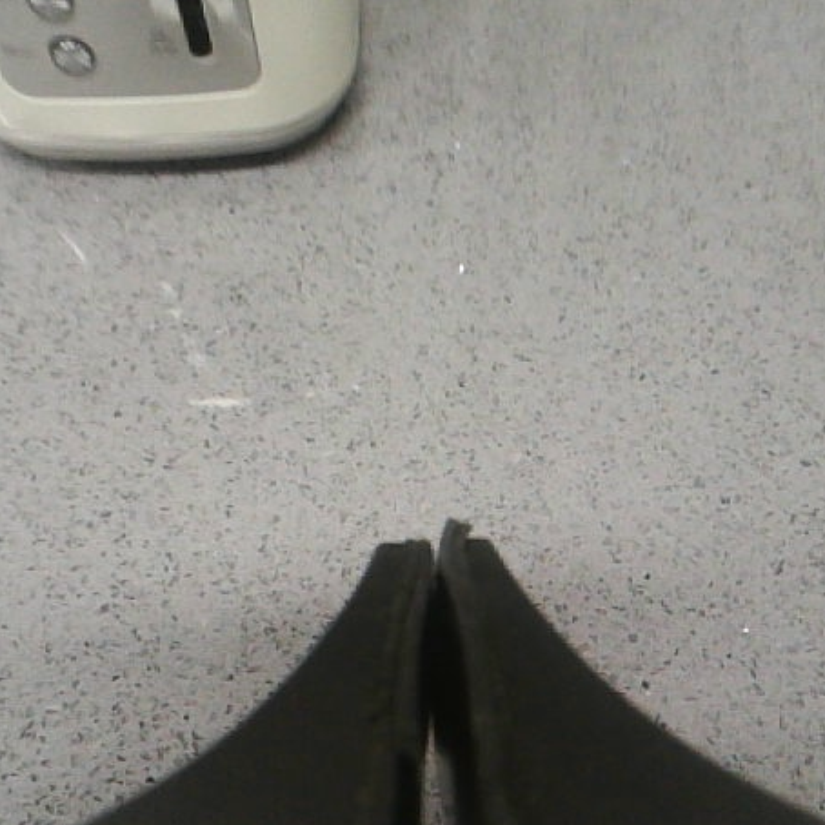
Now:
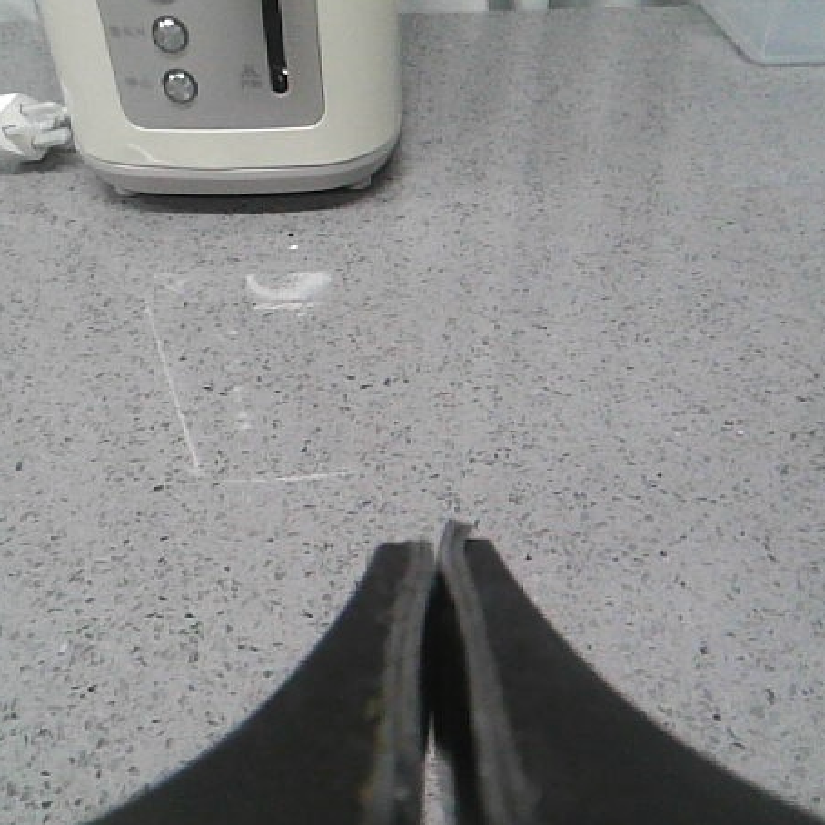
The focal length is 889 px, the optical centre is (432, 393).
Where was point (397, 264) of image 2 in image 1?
[358, 258]
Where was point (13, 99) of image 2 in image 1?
out of view
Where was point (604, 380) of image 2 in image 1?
[591, 440]
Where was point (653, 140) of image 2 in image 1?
[666, 40]
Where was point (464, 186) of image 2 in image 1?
[437, 123]
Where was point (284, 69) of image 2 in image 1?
[204, 29]
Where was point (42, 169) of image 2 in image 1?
out of view
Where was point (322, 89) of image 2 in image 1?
[256, 48]
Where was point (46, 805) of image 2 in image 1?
out of view
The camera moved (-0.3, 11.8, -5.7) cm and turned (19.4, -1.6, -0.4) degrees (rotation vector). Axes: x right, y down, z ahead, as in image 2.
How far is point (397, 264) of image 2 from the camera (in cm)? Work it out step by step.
In image 1: (358, 258)
Lens distortion: small
Corrected for the turn = (358, 258) rotated by (-19.4, 1.6, 0.4) degrees = (383, 562)
Parallax in y = 562 - 264 = 298 px
Pixels from centre = 562 - 393 = 169 px
Depth = (focal length * move down - pixels from centre * move ahead) / parallax = (889 * 11.8 - 169 * (-5.7)) / 298 = (10490.2 - (-963.3)) / 298 = 11453.5 / 298 = 38.4 cm
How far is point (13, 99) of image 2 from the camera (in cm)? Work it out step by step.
In image 1: out of view, so can't triangulate
Estimated depth ≈ 42.6 cm
